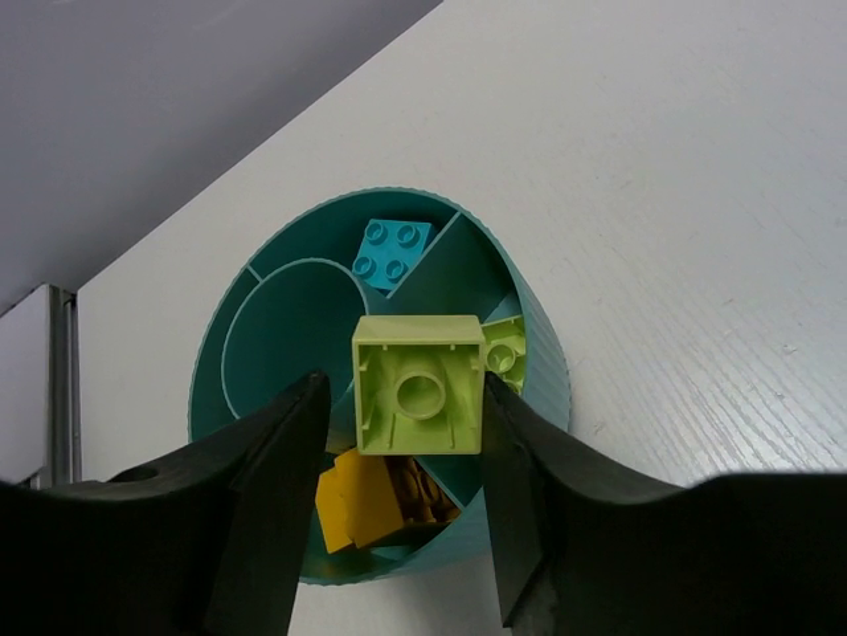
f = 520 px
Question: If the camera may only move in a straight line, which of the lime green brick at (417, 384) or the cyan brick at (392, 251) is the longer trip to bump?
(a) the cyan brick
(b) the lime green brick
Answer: a

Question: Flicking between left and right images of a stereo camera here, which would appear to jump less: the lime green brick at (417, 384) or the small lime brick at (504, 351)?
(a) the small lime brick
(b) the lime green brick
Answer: a

